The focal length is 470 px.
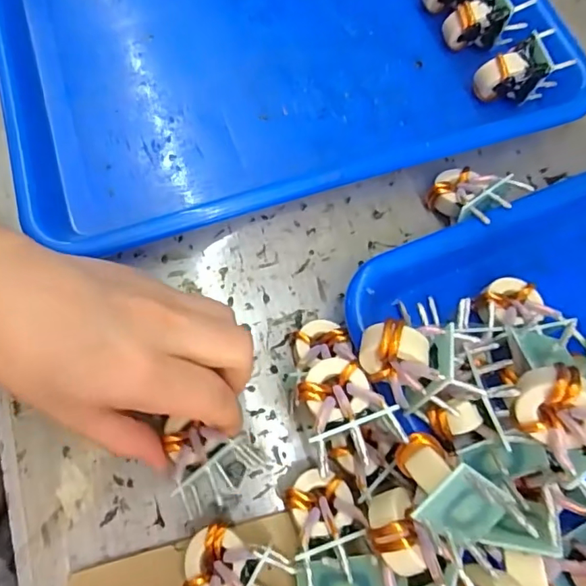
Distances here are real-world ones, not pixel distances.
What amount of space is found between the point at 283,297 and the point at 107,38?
20.6 cm

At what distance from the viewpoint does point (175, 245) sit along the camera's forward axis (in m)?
0.260

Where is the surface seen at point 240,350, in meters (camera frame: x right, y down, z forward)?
(-0.024, 0.022, 0.206)

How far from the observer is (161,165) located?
262 millimetres

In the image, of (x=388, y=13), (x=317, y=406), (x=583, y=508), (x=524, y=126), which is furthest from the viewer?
(x=388, y=13)

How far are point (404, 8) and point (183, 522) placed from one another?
1.081 feet

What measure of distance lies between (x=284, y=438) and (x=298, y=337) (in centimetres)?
5.0

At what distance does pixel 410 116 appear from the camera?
29.5 cm

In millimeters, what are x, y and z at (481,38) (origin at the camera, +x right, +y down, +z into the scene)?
(116, -160, 294)

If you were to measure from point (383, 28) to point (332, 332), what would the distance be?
0.203m

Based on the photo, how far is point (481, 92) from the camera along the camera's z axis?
0.945 feet

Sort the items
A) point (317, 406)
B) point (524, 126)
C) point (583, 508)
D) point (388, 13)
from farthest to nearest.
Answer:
point (388, 13) > point (524, 126) > point (583, 508) > point (317, 406)

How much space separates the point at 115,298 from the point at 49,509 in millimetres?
119

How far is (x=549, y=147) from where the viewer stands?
1.019 feet

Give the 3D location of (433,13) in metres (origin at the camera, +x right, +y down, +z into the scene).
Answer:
(0.091, -0.184, 0.304)

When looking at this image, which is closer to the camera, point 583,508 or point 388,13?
point 583,508

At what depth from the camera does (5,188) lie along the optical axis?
0.248 meters

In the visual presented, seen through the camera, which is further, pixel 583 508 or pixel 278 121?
pixel 278 121

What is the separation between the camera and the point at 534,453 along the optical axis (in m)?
0.239

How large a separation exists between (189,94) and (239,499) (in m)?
0.225

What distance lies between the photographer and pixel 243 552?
222 millimetres

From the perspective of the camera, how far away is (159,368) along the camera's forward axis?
179mm

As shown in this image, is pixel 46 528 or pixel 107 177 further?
pixel 107 177
